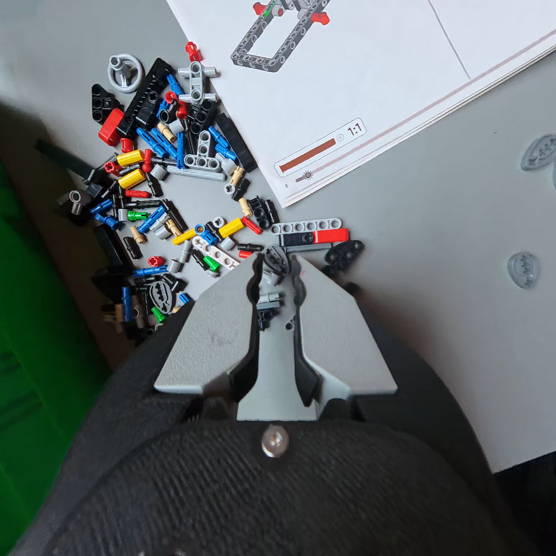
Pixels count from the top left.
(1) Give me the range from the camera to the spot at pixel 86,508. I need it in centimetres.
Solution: It's roughly 4.1 centimetres from the lens.
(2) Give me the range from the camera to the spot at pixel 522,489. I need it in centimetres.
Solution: It's roughly 26.0 centimetres from the lens.
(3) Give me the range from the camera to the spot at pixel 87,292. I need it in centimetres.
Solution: It's roughly 17.2 centimetres from the lens.
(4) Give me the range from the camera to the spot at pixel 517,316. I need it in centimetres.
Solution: It's roughly 15.6 centimetres from the lens.
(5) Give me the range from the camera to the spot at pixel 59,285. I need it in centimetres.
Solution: It's roughly 16.6 centimetres from the lens.
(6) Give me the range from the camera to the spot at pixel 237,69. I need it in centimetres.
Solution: It's roughly 15.3 centimetres from the lens.
